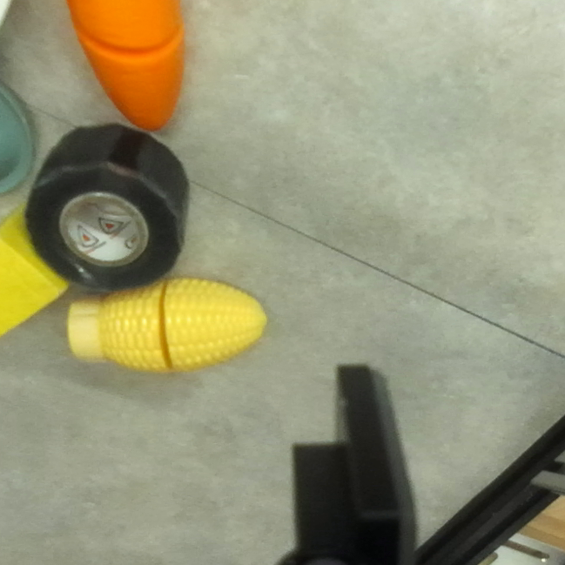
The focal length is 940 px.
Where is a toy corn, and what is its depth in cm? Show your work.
Location: (169, 324)
Endpoints: (68, 324), (265, 324)
Size in the image = 265 - 68 = 197 px
Actual size: about 7.9 cm
Depth = focal length * actual size / size in the image = 940 * 7.9 / 197 = 37.7 cm
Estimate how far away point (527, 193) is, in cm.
35.8
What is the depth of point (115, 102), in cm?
31.5
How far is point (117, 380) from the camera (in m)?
0.434
